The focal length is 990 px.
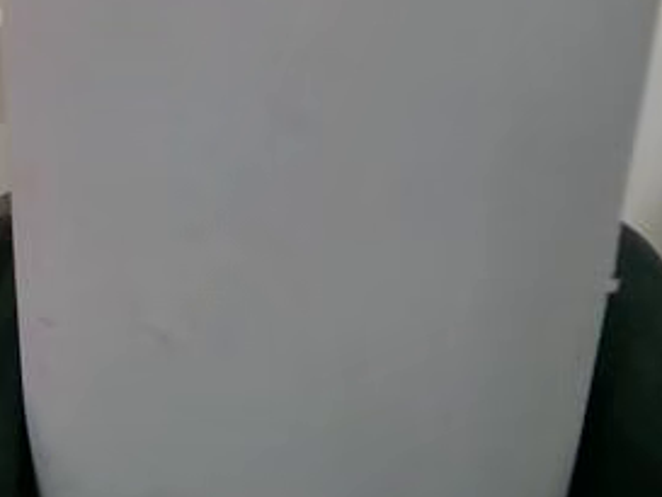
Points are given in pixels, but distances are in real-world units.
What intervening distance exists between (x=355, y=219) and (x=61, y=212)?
0.017 m

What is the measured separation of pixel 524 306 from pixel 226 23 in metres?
0.024

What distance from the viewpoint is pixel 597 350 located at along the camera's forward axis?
0.068 metres

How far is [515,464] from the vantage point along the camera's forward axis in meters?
0.063

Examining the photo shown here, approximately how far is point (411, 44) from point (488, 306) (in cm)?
1.6

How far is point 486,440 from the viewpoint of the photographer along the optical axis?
0.200 ft

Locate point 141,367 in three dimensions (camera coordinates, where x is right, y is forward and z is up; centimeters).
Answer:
(-1.1, 5.7, -0.7)

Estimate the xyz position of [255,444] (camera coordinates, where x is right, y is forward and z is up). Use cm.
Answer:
(-0.4, 5.7, -1.1)

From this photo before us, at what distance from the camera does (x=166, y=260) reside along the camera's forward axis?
5.5 centimetres

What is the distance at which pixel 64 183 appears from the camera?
0.056 m

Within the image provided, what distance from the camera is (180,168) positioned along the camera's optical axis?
0.053m

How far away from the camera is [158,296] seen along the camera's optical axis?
55 mm

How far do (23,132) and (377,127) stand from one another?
0.022 metres

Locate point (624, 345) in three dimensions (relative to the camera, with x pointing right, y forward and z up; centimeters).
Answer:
(1.8, 6.8, -0.6)

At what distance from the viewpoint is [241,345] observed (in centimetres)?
5.6

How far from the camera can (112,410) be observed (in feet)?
0.191
